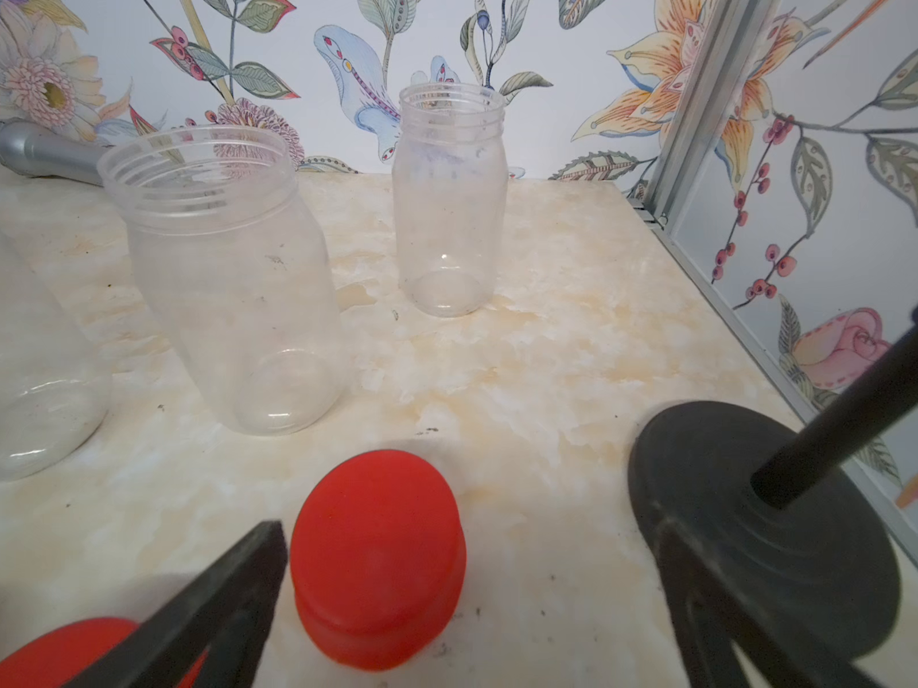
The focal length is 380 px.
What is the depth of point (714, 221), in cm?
41.4
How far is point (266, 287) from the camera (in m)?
0.155
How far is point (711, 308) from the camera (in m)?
0.313
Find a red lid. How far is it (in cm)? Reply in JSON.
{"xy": [377, 536], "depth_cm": 15.0}
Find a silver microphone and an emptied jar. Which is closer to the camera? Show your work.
Silver microphone: at (30, 149), depth: about 35.8 cm
Emptied jar: at (450, 178), depth: about 21.3 cm
Comparison: 21.3 < 35.8
Answer: emptied jar
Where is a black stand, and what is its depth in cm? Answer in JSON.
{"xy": [760, 526], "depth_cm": 17.6}
